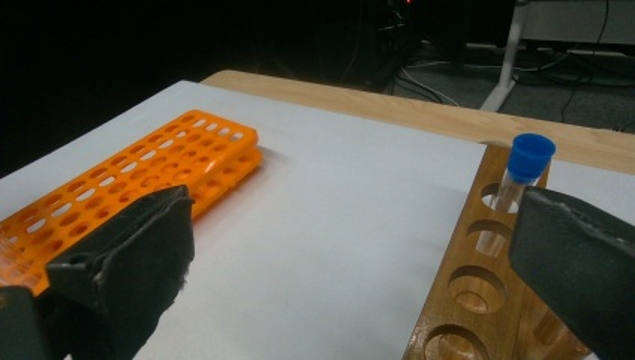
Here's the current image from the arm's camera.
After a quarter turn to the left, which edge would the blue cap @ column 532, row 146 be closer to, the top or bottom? top
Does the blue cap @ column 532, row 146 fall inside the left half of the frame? no
